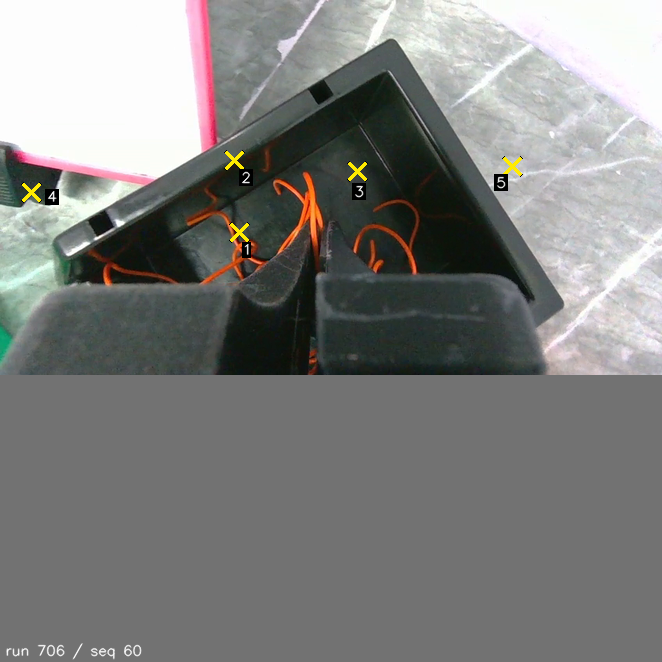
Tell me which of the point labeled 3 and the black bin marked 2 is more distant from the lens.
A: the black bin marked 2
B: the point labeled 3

B

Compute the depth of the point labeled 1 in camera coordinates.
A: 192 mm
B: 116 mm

A

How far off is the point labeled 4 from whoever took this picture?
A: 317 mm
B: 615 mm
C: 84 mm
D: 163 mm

D

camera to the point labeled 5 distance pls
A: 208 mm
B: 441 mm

A

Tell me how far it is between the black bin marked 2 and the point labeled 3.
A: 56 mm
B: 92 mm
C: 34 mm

B

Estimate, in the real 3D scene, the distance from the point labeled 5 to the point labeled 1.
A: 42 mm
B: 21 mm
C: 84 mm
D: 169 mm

D

